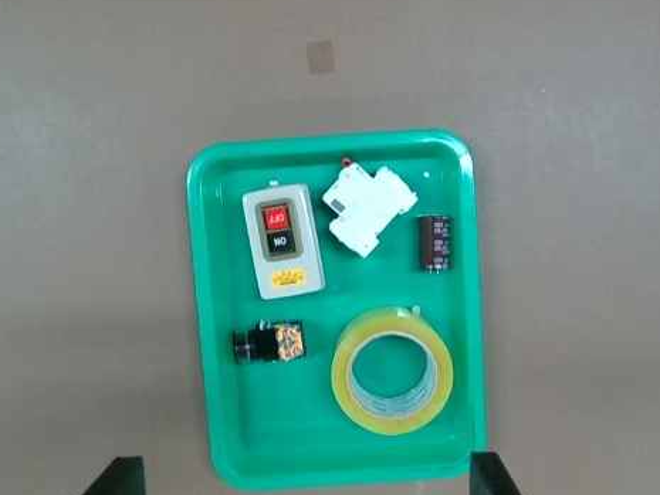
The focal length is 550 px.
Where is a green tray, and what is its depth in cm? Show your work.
Position in the image: (278, 429)
Opposite edges: (327, 136), (350, 482)
Size in pixels = √((350 − 327)² + (482 − 136)²) = 347 px
Physical size ≈ 33.3 cm
Distance from the camera = focal length × physical size ÷ size in pixels = 550 × 33.3 ÷ 347 = 52.8 cm
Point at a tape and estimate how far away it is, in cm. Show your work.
Position in the image: (405, 413)
Opposite edges: (332, 370), (452, 370)
Size in pixels = 452 − 332 = 120 px
Physical size ≈ 10.8 cm
Distance from the camera = focal length × physical size ÷ size in pixels = 550 × 10.8 ÷ 120 = 49.5 cm
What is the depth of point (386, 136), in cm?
50.6
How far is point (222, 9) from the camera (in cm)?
51.4
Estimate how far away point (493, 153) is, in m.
0.528
